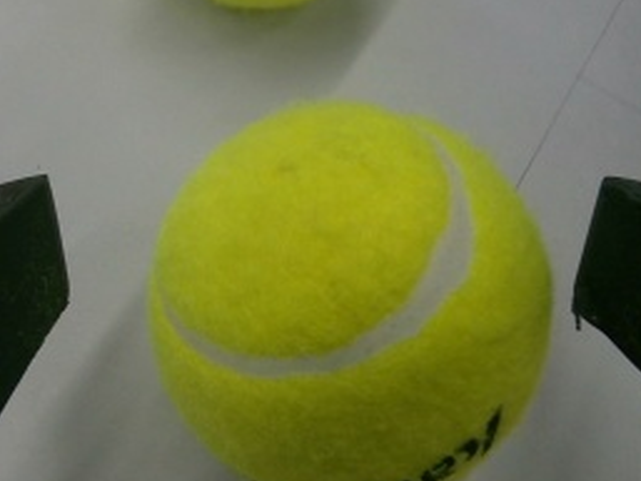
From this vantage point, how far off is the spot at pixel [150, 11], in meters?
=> 0.15 meters
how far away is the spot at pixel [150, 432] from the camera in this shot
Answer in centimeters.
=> 11 centimeters
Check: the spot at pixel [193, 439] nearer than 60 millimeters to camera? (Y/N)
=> N
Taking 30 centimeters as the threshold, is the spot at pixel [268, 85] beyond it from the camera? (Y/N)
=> N
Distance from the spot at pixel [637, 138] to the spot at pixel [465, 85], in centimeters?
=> 5 centimeters
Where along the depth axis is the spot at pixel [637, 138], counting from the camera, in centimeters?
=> 16 centimeters
